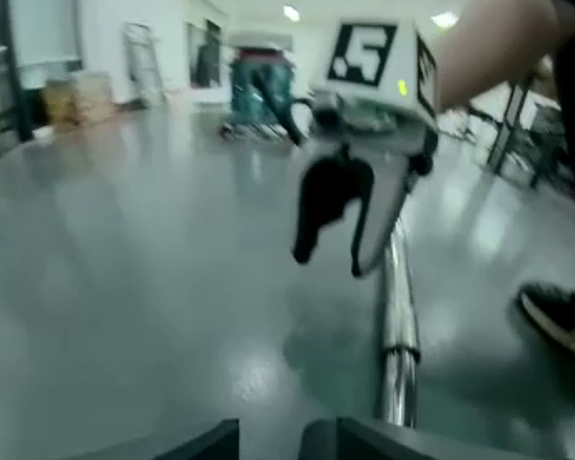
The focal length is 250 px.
### Can you tell how much farther the camera is from the point at (142,275) than from the wand located at (398,328)?
From the viewpoint, the point at (142,275) is farther than the wand located at (398,328) by approximately 64 mm.

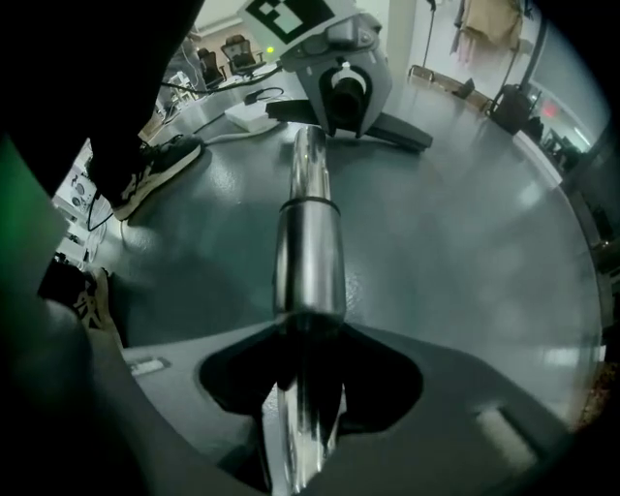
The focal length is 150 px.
### Can you tell how much farther the camera is from the point at (394,153) than from the point at (442,288)?
From the viewpoint, the point at (394,153) is farther than the point at (442,288) by approximately 76 mm.

